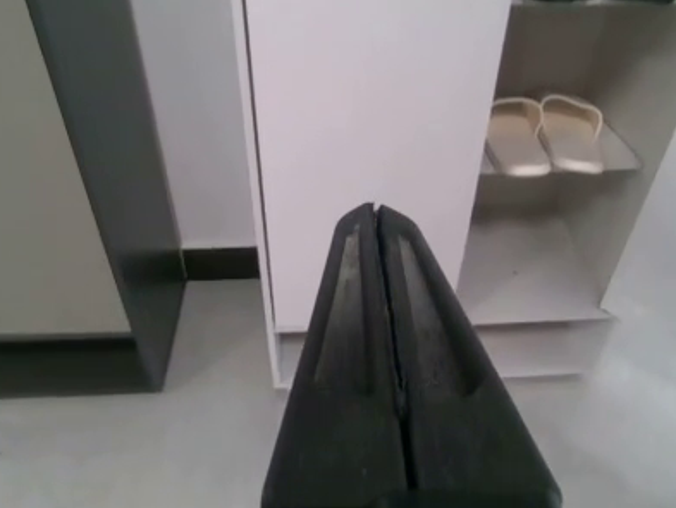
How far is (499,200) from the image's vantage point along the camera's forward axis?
99.1 centimetres

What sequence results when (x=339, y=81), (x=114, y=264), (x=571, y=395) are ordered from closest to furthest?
(x=339, y=81), (x=114, y=264), (x=571, y=395)

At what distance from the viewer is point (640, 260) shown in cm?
73.9

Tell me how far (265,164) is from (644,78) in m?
0.484

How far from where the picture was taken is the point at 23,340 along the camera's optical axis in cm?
79.3

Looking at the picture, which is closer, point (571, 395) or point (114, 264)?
point (114, 264)

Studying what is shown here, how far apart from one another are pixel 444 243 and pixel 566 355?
352mm

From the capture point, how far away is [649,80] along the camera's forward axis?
2.311 feet

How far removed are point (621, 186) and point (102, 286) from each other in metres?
0.695

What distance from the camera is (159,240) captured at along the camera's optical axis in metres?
0.885

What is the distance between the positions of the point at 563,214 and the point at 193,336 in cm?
65.2

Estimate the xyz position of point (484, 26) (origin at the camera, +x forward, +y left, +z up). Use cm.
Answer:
(53.4, -13.5, 21.2)

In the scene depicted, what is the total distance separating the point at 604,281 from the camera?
0.815 metres

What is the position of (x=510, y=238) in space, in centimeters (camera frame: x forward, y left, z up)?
(93.8, -27.8, 2.5)

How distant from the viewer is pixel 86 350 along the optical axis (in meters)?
0.889

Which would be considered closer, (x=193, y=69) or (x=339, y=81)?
(x=339, y=81)

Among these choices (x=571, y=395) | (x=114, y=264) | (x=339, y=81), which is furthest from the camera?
(x=571, y=395)

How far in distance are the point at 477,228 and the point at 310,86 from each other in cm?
48.2

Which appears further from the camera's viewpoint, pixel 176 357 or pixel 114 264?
pixel 176 357

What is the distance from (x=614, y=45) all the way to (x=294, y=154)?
0.494 metres

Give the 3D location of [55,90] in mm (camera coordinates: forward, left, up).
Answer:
(554, 277, 160)

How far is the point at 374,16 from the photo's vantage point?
52.3 cm

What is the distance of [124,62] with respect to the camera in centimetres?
73.7
